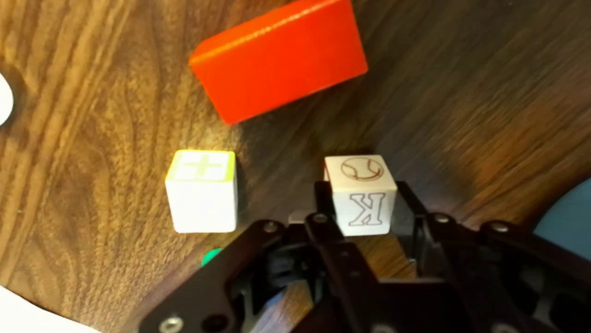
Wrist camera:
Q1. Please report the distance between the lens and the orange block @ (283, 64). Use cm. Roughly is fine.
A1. The camera is 12 centimetres from the orange block @ (283, 64).

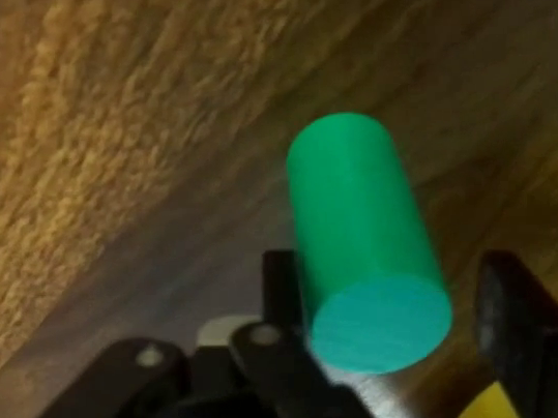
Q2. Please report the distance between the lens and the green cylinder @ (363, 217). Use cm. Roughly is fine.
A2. The camera is 15 centimetres from the green cylinder @ (363, 217).

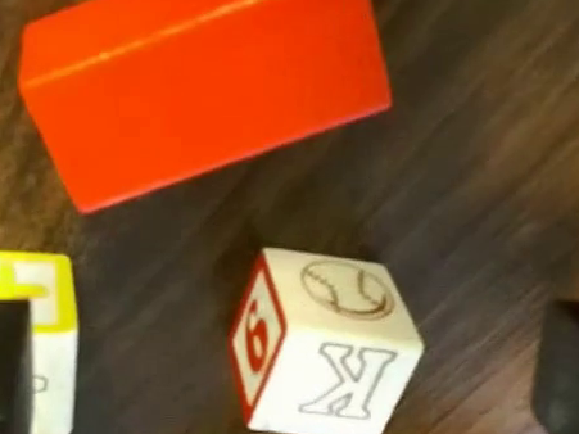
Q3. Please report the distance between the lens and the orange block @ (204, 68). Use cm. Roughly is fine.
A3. The camera is 16 centimetres from the orange block @ (204, 68).

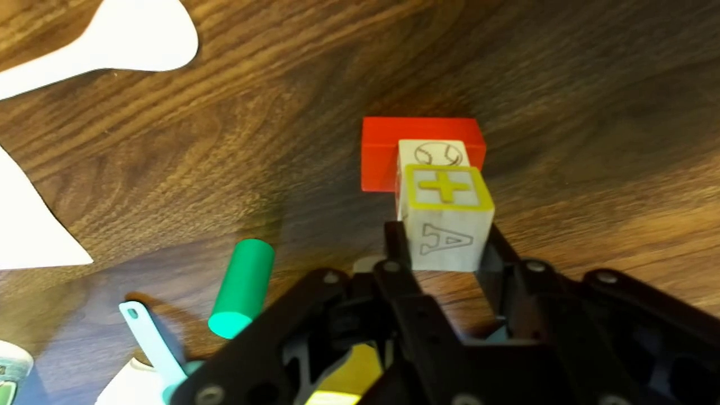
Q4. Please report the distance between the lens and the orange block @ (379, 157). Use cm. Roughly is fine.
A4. The camera is 20 centimetres from the orange block @ (379, 157).

